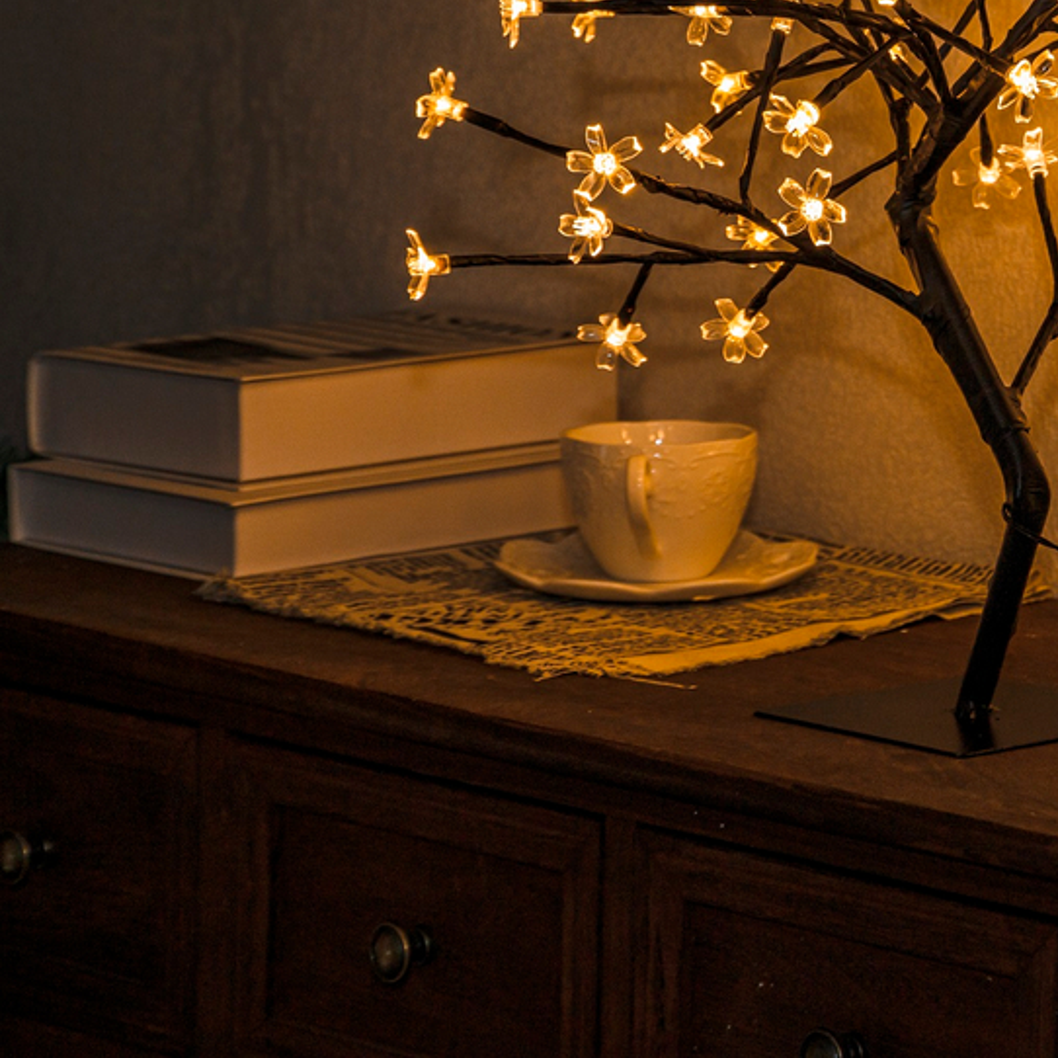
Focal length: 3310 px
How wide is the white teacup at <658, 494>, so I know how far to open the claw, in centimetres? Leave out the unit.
8.4
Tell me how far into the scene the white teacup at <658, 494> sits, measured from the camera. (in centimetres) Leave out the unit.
149.4
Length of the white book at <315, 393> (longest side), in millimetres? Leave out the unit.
284
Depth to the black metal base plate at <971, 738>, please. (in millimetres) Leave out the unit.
1288
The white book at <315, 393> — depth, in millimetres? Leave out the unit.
1566
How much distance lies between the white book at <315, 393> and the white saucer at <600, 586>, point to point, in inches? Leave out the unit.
6.9
